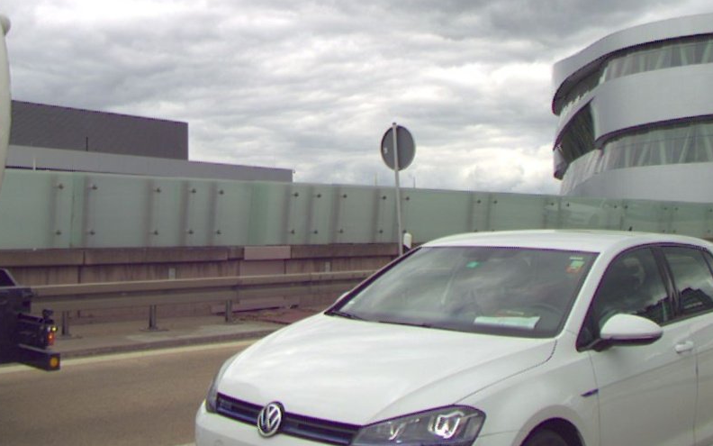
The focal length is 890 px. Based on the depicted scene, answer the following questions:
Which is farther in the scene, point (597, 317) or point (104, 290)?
point (104, 290)

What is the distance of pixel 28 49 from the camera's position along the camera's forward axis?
235 inches

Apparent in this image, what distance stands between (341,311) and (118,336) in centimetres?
591

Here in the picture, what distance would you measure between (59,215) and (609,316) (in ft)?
28.5

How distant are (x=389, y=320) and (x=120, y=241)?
8322 mm

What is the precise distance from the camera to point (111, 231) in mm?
12162

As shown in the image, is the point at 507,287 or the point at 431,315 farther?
the point at 507,287

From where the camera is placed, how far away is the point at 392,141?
15.7 m

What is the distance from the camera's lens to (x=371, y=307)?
16.8 ft

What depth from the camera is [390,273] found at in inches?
221

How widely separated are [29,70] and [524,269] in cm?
360

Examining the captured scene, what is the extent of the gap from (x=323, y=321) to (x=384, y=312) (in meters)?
0.34

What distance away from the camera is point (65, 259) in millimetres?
11541

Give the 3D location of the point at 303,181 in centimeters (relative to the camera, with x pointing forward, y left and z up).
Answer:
(1492, 89, 66)

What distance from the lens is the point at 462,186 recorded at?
1817 cm

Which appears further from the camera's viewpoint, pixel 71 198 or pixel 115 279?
pixel 71 198

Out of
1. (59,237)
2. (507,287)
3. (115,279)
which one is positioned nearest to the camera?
(507,287)

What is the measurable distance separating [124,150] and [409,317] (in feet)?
247

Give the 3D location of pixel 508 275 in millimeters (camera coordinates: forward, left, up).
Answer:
(5931, -944, -317)

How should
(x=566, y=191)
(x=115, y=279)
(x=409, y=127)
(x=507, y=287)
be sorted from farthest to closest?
(x=566, y=191) > (x=409, y=127) > (x=115, y=279) > (x=507, y=287)

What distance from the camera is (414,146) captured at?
15416 millimetres

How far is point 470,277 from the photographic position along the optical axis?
20.6 feet

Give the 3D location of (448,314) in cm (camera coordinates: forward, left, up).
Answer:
(469, -46, -45)
